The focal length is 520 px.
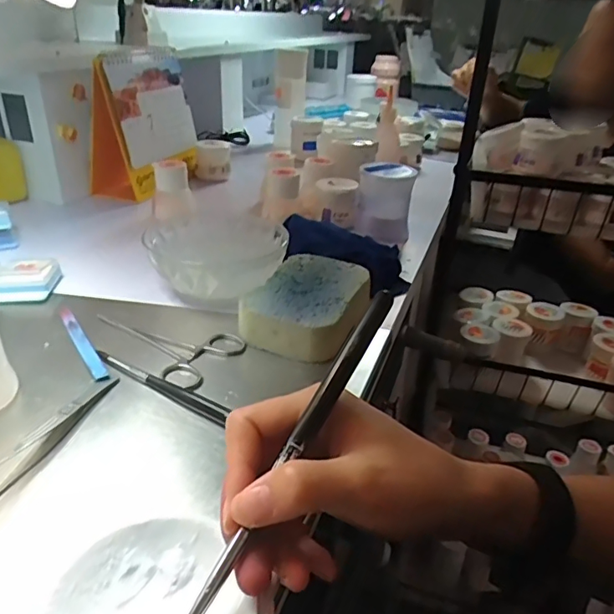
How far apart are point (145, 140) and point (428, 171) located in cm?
46.4

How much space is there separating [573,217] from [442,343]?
24.7cm

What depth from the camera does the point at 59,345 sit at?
0.377m

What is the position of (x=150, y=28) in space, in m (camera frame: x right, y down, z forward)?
(-0.249, -0.446, 0.832)

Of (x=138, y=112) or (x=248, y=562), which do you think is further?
(x=138, y=112)

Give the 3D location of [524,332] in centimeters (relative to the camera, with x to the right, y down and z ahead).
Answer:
(32.1, 3.8, 77.0)

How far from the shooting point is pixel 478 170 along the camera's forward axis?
62.1 cm

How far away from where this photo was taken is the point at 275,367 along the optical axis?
37.6 centimetres

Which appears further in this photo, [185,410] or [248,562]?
[185,410]

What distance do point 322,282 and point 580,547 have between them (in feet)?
0.822

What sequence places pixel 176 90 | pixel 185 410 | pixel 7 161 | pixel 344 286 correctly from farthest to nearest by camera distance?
pixel 176 90 → pixel 7 161 → pixel 344 286 → pixel 185 410

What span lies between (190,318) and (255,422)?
0.774 feet

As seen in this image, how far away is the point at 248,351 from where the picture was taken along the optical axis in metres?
0.387

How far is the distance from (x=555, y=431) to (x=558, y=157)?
1.890ft

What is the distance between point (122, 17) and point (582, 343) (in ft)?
2.903

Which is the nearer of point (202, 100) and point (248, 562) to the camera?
point (248, 562)

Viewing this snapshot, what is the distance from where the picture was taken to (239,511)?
7.62 inches

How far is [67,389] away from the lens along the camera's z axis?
1.099 ft

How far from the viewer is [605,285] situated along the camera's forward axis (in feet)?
3.451

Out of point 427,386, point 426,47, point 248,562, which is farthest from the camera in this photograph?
point 426,47

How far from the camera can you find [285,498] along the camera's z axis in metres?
0.188

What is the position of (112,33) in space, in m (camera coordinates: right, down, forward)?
(-0.308, -0.434, 0.824)

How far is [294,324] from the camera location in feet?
1.186
